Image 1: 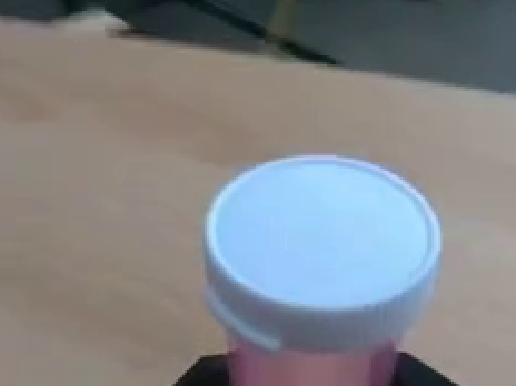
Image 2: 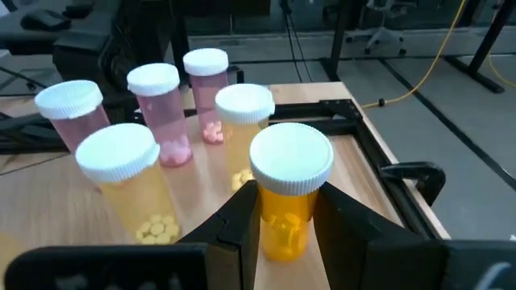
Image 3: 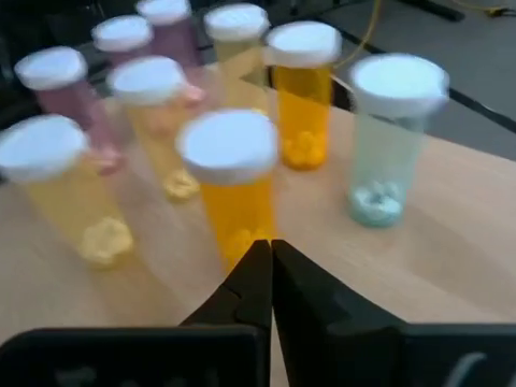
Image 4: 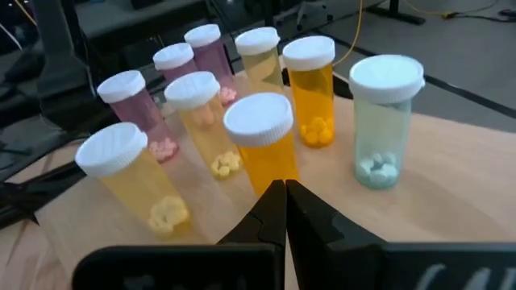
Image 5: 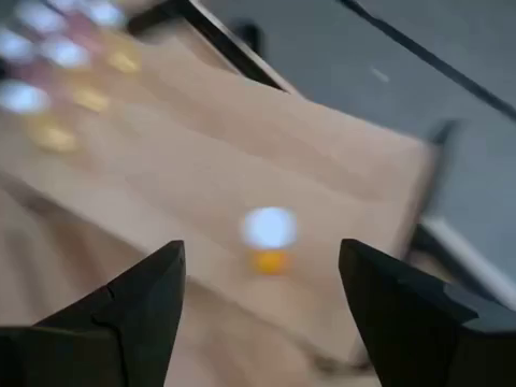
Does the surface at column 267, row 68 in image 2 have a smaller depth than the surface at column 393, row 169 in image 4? No
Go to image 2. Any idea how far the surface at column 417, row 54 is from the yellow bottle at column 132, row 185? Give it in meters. 3.33
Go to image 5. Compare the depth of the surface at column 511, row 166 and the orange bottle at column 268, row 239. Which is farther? surface at column 511, row 166
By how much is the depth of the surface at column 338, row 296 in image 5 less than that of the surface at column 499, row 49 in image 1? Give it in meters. 2.35
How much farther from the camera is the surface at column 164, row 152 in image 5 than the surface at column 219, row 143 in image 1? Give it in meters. 0.06
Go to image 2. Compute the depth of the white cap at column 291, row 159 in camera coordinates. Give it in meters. 0.08
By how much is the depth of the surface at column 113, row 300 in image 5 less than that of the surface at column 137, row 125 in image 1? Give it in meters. 0.20
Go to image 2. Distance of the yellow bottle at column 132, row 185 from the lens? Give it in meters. 0.10
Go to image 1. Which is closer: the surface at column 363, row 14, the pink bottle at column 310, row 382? pink bottle at column 310, row 382
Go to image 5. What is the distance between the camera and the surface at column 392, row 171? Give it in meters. 0.29
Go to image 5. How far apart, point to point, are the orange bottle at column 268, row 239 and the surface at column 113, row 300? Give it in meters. 0.14
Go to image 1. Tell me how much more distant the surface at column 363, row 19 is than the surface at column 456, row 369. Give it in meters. 2.72
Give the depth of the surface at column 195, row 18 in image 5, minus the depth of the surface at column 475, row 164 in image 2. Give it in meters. -0.96
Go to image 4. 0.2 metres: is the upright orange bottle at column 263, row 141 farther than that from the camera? No
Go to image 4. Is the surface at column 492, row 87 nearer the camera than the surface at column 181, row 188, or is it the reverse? surface at column 181, row 188
